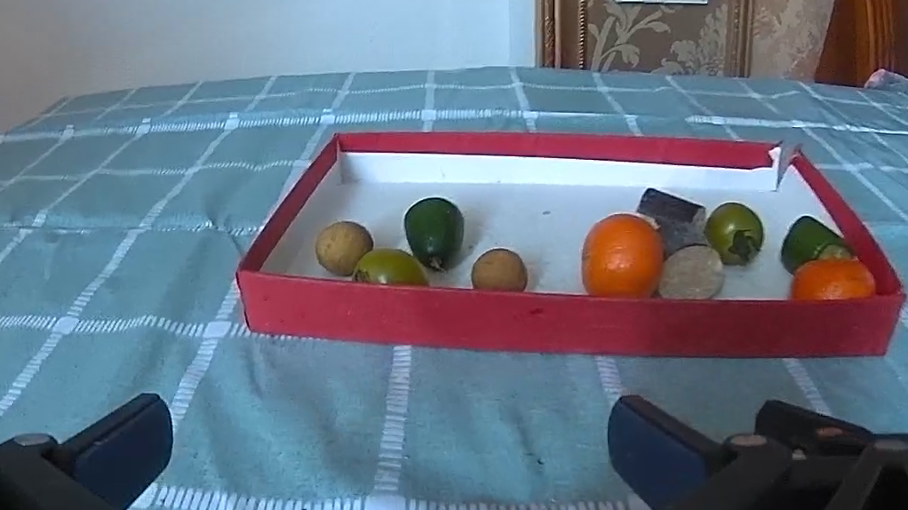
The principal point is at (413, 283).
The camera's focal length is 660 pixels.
Question: Camera-frame coordinates of the green avocado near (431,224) (x right, y down, z forward), in centimeters?
Answer: (2.1, -0.7, 33.7)

